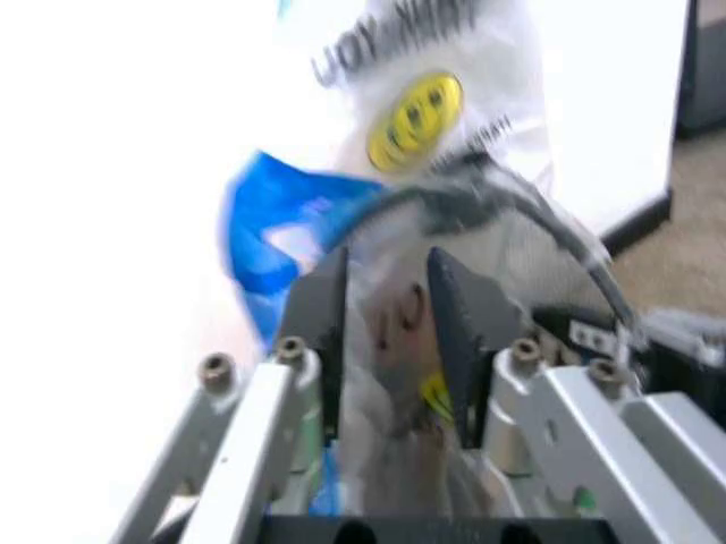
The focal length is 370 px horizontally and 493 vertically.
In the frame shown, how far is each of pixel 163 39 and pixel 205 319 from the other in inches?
9.92

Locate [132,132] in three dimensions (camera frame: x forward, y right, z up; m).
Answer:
(0.394, -0.249, 0.116)

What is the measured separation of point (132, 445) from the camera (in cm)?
51.3

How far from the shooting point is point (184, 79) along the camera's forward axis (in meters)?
0.395

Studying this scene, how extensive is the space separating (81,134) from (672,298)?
86.4 cm

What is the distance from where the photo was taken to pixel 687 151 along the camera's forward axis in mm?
838

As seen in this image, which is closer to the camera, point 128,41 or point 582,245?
point 582,245

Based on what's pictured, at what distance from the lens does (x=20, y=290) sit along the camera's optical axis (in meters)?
0.408

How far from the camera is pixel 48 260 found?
40.7cm

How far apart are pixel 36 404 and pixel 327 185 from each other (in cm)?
48.7

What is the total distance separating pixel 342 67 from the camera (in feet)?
1.310

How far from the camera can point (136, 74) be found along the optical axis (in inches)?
14.94

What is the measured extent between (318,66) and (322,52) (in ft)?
0.037

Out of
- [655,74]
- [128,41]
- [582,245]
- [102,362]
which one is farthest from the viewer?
[655,74]

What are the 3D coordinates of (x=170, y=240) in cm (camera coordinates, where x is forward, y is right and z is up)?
(44.2, -23.1, 3.2)

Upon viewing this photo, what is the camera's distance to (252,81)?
0.416 m

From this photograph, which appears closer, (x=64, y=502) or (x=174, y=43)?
(x=174, y=43)

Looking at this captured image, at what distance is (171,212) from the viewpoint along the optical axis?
0.433 metres

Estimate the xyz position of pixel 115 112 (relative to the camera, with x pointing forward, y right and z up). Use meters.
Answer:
(0.384, -0.261, 0.129)

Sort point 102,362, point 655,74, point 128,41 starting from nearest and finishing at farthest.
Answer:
point 128,41
point 102,362
point 655,74

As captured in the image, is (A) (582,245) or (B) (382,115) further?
(B) (382,115)

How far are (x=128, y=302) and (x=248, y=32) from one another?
28.1 cm
